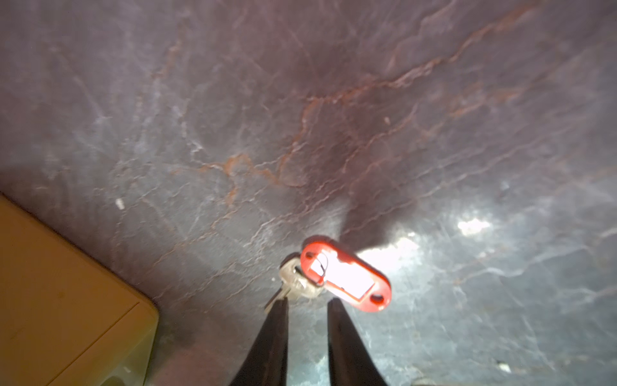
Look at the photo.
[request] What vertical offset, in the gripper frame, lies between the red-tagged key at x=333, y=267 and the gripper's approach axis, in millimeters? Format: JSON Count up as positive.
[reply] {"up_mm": 6}
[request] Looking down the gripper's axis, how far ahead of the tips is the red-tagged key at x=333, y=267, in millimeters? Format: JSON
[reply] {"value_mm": 19}
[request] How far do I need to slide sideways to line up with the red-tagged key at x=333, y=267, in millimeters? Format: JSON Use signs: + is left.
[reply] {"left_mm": -14}
